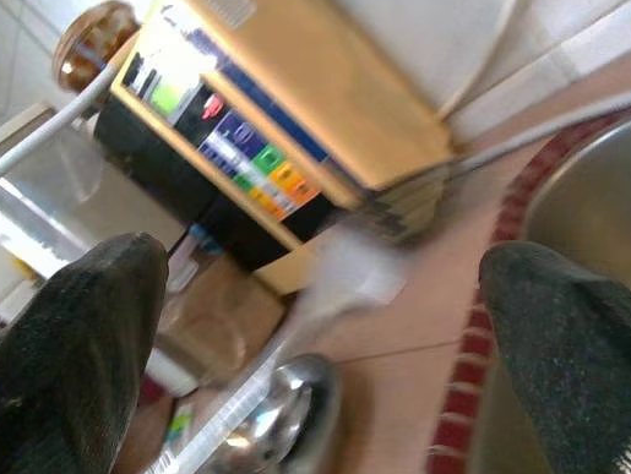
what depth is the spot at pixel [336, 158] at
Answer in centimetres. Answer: 38.0
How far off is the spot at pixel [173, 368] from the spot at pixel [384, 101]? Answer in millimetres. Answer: 404
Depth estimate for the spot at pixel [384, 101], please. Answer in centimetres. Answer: 42.1
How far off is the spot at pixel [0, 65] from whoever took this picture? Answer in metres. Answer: 0.784
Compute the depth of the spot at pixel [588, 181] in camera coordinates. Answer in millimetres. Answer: 360
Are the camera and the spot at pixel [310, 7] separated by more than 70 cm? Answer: No
